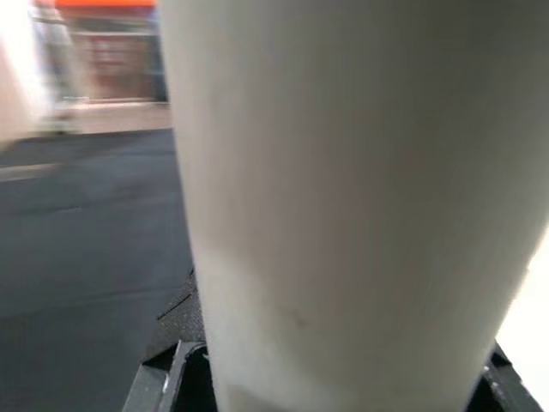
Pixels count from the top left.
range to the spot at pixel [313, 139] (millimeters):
37
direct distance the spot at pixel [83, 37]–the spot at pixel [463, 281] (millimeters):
1158
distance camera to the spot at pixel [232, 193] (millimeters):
43
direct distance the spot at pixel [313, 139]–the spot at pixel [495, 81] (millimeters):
19
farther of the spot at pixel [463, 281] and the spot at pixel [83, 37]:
spot at pixel [83, 37]
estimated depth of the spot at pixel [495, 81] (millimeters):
34
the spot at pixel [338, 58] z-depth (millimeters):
34
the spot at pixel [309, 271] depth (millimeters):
43
